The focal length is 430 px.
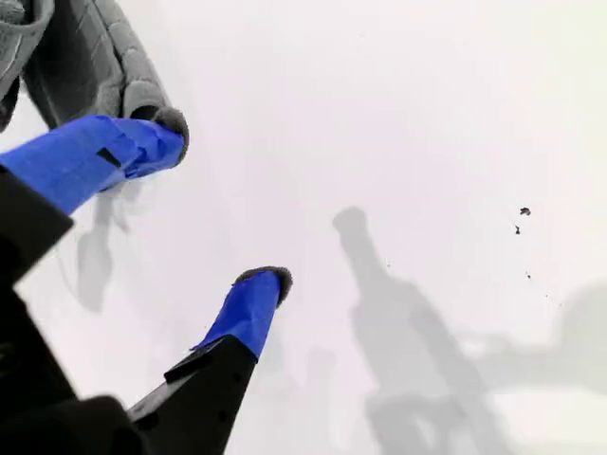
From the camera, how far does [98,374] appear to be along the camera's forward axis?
341 millimetres

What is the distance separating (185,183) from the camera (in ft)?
0.972

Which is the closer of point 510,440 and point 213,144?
point 510,440

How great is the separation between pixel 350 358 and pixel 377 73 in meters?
0.150

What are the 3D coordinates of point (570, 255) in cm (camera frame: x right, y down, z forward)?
(10.8, 1.2, 17.7)

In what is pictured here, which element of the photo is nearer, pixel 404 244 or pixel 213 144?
pixel 404 244

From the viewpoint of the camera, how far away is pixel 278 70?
24.6 cm

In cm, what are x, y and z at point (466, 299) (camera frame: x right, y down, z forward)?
(7.5, 3.4, 20.1)

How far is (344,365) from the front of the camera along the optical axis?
23.6cm

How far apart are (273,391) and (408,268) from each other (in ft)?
0.373

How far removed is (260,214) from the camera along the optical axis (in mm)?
260

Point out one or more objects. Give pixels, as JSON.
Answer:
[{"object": "towel", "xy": [86, 57]}]

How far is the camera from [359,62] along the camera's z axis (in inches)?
8.50

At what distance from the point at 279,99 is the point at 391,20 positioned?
2.92 inches

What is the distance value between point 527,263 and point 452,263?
0.103ft

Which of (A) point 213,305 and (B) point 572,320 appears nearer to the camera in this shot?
(B) point 572,320

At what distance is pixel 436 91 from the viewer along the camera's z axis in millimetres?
196

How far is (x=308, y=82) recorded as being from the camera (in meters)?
0.235
